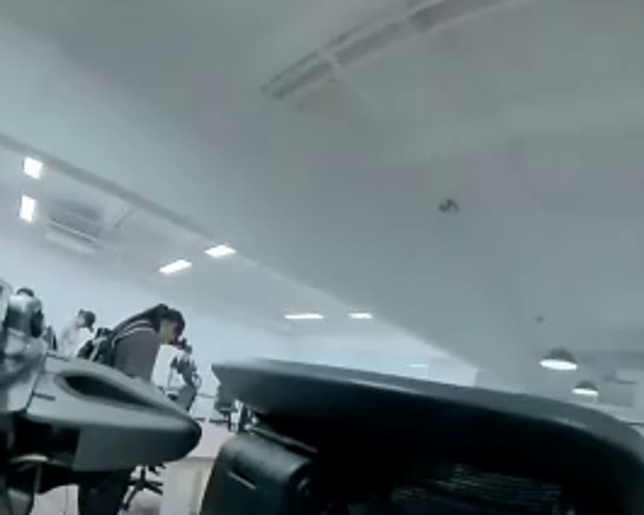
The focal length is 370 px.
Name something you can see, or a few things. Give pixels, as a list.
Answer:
- backrest [450,455]

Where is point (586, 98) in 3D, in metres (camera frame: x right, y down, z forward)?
(1.749, -1.271, 2.217)

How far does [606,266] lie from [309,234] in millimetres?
3151

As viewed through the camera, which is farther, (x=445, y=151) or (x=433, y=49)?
(x=445, y=151)

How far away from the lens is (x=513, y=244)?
375.1cm

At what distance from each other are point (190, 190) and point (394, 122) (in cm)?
165.4

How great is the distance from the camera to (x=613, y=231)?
2.946 m

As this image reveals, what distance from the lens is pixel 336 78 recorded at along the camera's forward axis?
9.021 ft

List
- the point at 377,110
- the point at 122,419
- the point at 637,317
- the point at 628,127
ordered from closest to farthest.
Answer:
the point at 122,419 < the point at 628,127 < the point at 377,110 < the point at 637,317

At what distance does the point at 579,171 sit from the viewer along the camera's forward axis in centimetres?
269.7

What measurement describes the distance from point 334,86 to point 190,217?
1448 millimetres

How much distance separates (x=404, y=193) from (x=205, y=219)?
75.78 inches

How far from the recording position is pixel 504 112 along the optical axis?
263.2 centimetres

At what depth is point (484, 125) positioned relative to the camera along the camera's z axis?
279.7 centimetres

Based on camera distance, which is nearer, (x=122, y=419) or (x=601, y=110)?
(x=122, y=419)

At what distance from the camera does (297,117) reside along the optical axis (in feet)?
10.474

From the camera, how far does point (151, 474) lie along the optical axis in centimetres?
276.0

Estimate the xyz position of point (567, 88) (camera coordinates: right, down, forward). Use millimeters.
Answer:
(1595, -1310, 2243)
